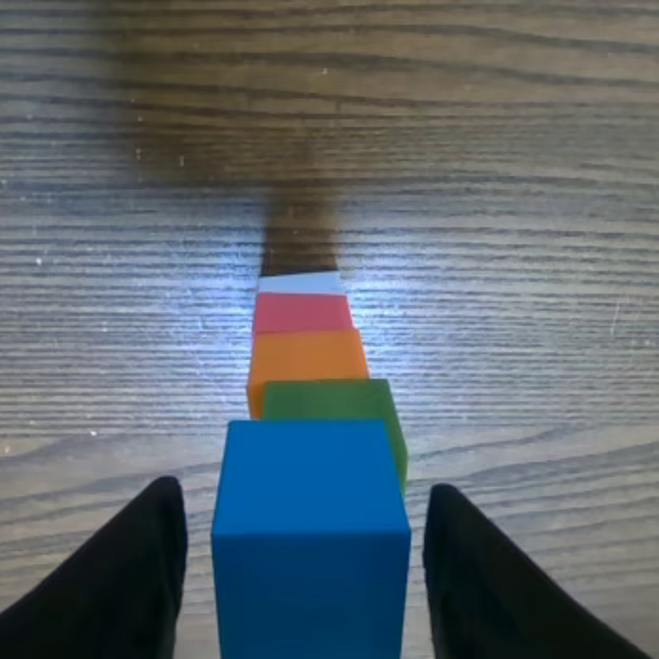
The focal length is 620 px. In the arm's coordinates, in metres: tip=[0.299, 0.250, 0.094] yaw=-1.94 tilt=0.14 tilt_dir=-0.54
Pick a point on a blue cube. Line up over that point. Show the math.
Blue cube: at (311, 527)
Spot straight below the gripper: (304, 514)
Error right in the picture: about 0.000 m
Error up in the picture: about 0.012 m, ignoring height (the point only appears below the landing spot because of the viewpoint)
Picture right, in the arm's axes = (cos(yaw), sin(yaw)) = (cos(-1.94), sin(-1.94)) = (-0.361, -0.933)
Picture up, in the arm's axes = (-sin(yaw), cos(yaw)) = (0.933, -0.361)
Move = error right * picture right + error up * picture up = 0.000 * (-0.361, -0.933) + 0.012 * (0.933, -0.361) = (0.011, -0.004) m
New position = tip + move = (0.299, 0.250) + (0.011, -0.004) = (0.310, 0.246) m
Distance to move = sqrt(0.011^2 + (-0.004)^2) = 0.012 m
Lined up before moving (within 0.02 m)? 0.012 < 0.02, so yes
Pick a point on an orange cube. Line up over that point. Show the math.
Orange cube: at (324, 353)
Spot straight below the gripper: (304, 514)
Error right in the picture: about 0.005 m
Error up in the picture: about 0.007 m
Picture right, in the arm's axes = (cos(yaw), sin(yaw)) = (cos(-1.94), sin(-1.94)) = (-0.361, -0.933)
Picture up, in the arm's axes = (-sin(yaw), cos(yaw)) = (0.933, -0.361)
Move = error right * picture right + error up * picture up = 0.005 * (-0.361, -0.933) + 0.007 * (0.933, -0.361) = (0.005, -0.007) m
New position = tip + move = (0.299, 0.250) + (0.005, -0.007) = (0.304, 0.243) m
Distance to move = sqrt(0.005^2 + (-0.007)^2) = 0.009 m
Lined up before moving (within 0.02 m)? 0.009 < 0.02, so yes
